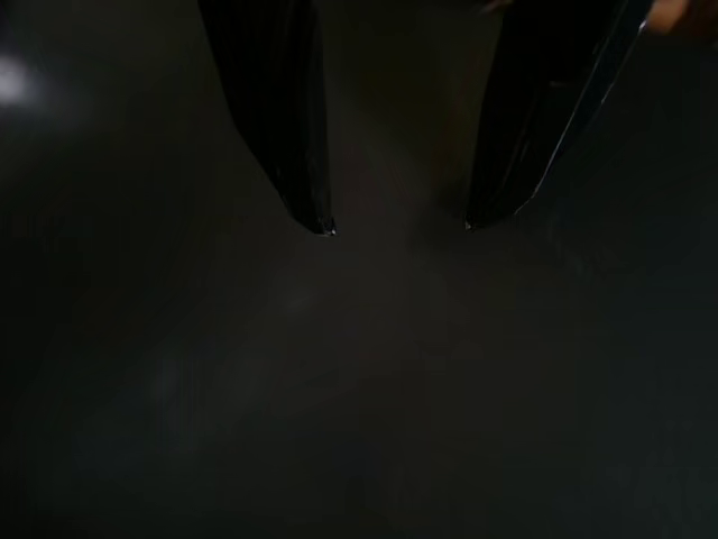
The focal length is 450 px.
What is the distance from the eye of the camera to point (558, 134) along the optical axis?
71mm

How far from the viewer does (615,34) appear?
0.058 meters

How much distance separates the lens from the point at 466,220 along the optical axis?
10.7 centimetres

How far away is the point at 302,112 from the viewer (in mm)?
75

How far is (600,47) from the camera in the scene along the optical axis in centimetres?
6.0

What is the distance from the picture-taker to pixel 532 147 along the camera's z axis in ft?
0.244
